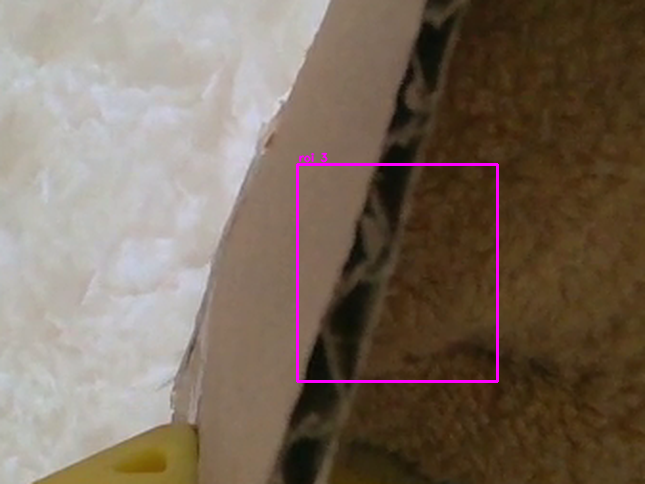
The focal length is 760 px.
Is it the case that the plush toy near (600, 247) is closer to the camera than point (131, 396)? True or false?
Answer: True
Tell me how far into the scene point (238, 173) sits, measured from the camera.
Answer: Approximately 36.1 centimetres
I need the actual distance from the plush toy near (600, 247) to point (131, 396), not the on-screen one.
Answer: Approximately 30.7 centimetres
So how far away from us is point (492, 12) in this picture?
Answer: Approximately 13.6 centimetres
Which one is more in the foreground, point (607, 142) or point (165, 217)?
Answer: Point (607, 142)
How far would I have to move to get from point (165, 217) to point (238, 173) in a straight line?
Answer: Approximately 4.7 centimetres
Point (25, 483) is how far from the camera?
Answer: Approximately 43.2 centimetres
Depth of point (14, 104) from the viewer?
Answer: Approximately 40.6 centimetres
